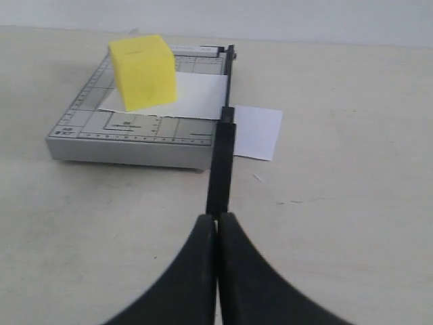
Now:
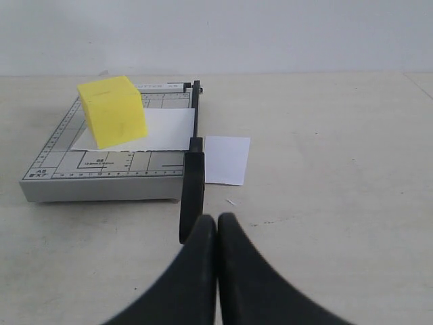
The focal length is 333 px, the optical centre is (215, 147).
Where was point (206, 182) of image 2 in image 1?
[235, 154]
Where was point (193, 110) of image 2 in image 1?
[226, 77]
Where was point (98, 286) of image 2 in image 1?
[119, 251]
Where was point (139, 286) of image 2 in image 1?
[159, 255]
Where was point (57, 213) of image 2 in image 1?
[81, 173]
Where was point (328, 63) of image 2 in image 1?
[375, 36]
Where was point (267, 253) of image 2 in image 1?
[295, 236]
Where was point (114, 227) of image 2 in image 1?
[138, 192]
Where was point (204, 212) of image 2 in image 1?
[230, 187]
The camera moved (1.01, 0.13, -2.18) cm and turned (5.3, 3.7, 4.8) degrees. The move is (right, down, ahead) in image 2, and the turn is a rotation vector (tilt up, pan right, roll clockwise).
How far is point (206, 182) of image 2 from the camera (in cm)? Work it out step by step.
Same point in image 1: (235, 154)
Lens distortion: small
Without the rotation = (235, 154) rotated by (-5.3, -3.7, -4.8) degrees = (215, 184)
Parallax in x = 215 - 206 = 9 px, too small to triangulate
Estimated depth ~ 40.6 cm
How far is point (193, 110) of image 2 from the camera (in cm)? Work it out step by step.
Same point in image 1: (226, 77)
Lens distortion: small
Without the rotation = (226, 77) rotated by (-5.3, -3.7, -4.8) degrees = (200, 109)
Parallax in x = 200 - 193 = 7 px, too small to triangulate
Estimated depth ~ 47.6 cm
